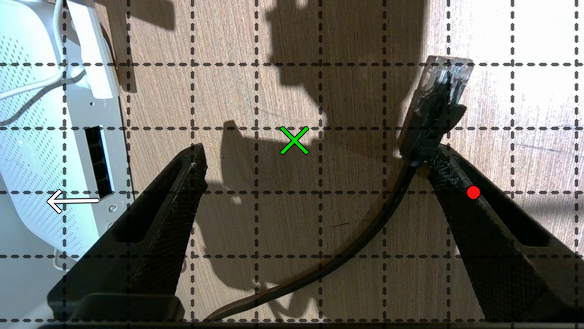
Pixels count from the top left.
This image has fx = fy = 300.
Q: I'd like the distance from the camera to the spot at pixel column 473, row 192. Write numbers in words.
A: nine centimetres
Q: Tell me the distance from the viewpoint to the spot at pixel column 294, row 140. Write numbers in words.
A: fifteen centimetres
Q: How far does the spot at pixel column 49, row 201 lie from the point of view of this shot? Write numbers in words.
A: twenty-two centimetres
